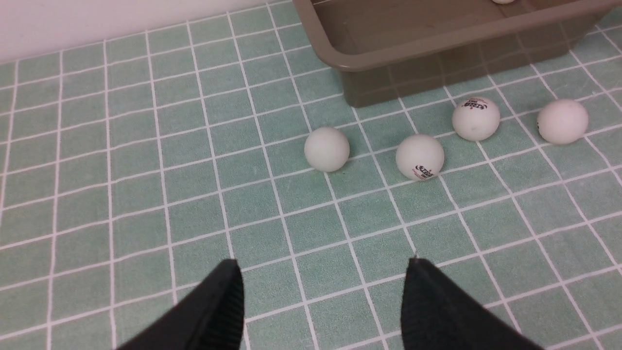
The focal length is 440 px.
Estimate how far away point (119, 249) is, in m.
0.368
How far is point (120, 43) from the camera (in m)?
0.504
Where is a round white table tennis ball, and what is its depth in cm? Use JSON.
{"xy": [420, 156], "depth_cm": 36.2}
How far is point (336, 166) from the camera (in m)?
0.383
